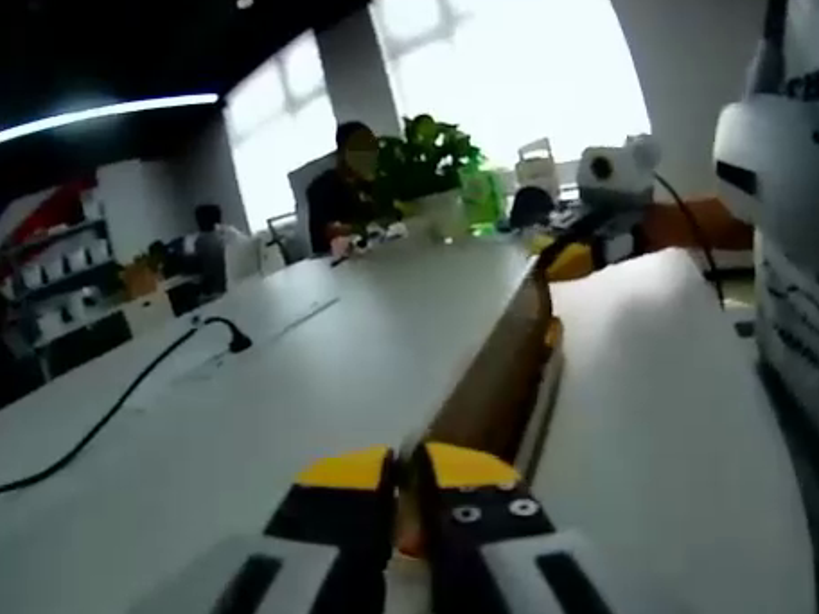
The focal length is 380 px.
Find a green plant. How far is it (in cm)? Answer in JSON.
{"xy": [421, 164], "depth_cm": 101.3}
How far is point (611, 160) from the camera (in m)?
0.31
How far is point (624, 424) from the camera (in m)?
0.19
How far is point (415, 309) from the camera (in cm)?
50.5
